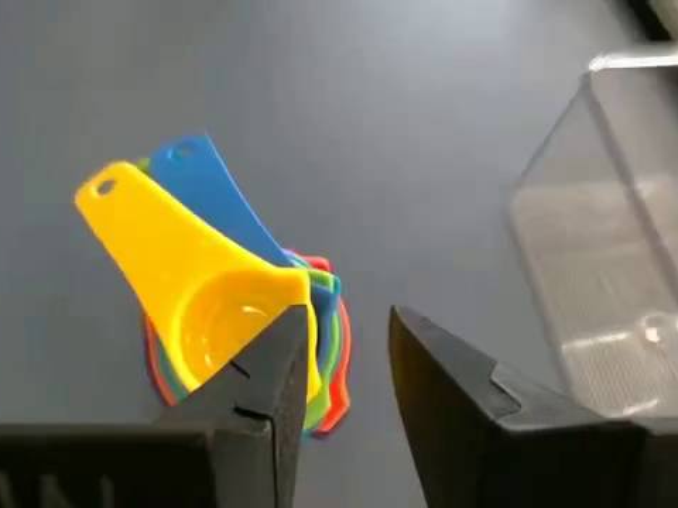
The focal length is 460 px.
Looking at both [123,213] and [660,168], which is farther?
[660,168]

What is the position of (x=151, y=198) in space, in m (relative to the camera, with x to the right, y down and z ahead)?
(-0.072, -0.021, 0.173)

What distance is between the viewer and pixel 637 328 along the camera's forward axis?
0.27 meters

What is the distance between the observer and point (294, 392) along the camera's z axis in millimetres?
77

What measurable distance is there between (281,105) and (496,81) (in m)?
0.15

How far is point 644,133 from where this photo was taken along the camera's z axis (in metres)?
0.33

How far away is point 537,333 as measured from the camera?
0.851 feet

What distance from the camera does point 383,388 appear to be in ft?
0.77

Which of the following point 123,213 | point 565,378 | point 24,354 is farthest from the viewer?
point 565,378

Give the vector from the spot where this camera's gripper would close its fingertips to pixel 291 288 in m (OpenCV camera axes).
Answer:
(-0.021, -0.006, 0.053)

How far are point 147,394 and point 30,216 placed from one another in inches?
4.56

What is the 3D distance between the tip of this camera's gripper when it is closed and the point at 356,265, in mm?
147

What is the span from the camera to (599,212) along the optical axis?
8.17 inches

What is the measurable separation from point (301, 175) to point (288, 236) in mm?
40

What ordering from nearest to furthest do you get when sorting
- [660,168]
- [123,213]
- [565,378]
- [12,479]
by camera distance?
[12,479] < [123,213] < [565,378] < [660,168]

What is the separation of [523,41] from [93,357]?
1.145 feet

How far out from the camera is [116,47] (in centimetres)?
28.5

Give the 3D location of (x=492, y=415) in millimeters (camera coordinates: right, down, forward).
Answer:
(20, 22, 63)

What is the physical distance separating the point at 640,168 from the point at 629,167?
0.16 metres

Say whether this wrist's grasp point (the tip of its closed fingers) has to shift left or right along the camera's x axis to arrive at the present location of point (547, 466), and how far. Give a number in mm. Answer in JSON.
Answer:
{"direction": "right", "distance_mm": 18}

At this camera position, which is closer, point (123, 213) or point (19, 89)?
point (123, 213)

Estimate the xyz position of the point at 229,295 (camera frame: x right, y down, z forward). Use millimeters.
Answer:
(-40, 15, 165)

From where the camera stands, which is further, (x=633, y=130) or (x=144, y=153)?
(x=633, y=130)

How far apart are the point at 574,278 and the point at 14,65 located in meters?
0.36

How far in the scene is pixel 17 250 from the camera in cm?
22.8

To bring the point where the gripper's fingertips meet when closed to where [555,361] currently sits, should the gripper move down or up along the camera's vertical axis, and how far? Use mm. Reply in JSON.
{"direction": "down", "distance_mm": 40}

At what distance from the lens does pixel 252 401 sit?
63mm
